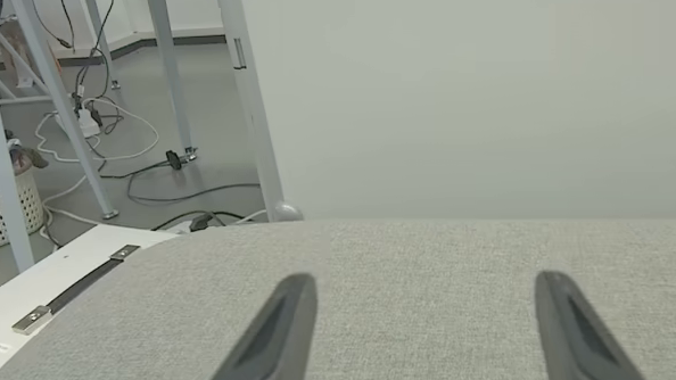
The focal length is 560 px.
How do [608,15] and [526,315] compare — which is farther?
[608,15]

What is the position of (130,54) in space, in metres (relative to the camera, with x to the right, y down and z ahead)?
(-1.051, -0.688, 3.055)

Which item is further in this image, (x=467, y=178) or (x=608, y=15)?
(x=467, y=178)

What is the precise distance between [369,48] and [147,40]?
2.758m

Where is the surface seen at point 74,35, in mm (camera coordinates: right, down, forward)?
(-1156, -675, 2668)

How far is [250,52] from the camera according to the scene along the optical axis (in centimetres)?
66.3

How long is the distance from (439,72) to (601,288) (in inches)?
13.70

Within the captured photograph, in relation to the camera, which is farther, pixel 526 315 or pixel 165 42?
pixel 165 42

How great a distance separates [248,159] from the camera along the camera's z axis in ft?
5.277

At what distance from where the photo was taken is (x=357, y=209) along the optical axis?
715 mm

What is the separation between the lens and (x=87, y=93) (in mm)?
2327

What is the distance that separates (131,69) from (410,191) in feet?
7.856

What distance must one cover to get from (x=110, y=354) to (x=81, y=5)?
2.658 m

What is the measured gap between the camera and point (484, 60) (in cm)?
57.9

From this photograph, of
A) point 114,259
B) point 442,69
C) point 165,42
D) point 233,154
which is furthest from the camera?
point 233,154

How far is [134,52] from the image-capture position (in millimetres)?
3059

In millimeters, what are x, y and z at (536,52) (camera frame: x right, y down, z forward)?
(201, -139, 558)

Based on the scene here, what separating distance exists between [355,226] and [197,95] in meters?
1.969

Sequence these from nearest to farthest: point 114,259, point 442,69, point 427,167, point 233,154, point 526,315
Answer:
point 526,315
point 442,69
point 427,167
point 114,259
point 233,154

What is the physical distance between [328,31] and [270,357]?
0.575 metres

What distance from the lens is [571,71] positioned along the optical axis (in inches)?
21.84

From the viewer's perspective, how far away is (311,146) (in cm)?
69.4

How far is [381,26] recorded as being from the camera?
59.9cm
